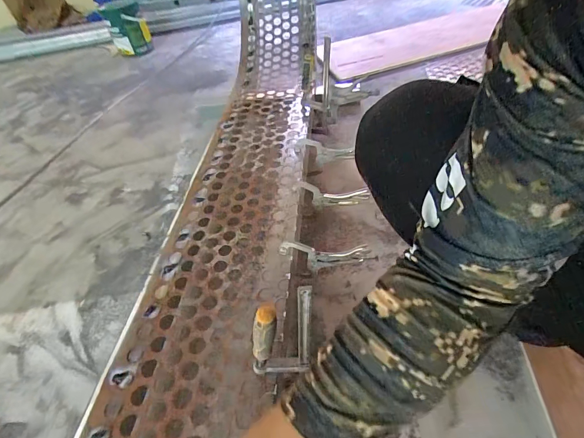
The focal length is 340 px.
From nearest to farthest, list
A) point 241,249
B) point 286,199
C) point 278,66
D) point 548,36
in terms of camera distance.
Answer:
point 548,36
point 241,249
point 286,199
point 278,66

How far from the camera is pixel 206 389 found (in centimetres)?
46.6

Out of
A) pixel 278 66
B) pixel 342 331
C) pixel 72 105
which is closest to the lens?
pixel 342 331

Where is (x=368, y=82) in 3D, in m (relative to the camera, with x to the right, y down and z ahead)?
(0.250, -0.446, 1.076)

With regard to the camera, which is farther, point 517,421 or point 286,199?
point 286,199

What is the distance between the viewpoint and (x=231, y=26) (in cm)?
170.6

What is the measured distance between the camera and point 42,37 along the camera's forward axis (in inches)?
65.25

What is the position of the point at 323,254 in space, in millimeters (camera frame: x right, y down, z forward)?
(55, 60, 582)

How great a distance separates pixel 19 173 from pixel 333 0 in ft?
4.756

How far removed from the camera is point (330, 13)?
147.3 centimetres

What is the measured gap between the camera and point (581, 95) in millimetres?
183

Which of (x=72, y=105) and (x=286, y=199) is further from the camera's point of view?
(x=72, y=105)

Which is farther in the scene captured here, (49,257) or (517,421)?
(49,257)

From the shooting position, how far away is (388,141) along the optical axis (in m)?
0.377

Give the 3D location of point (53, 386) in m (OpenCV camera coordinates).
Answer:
(-0.395, 0.277, 0.592)

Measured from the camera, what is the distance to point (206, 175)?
761 mm

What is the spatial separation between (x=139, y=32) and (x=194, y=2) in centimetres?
56.9

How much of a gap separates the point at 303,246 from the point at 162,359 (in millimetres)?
266

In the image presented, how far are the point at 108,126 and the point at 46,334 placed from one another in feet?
2.266

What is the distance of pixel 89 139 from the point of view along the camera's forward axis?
1.079 meters

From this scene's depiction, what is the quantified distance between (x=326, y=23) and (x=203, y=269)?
1269 mm

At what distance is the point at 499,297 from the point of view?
0.264 metres

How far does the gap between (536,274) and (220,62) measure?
1.370 m
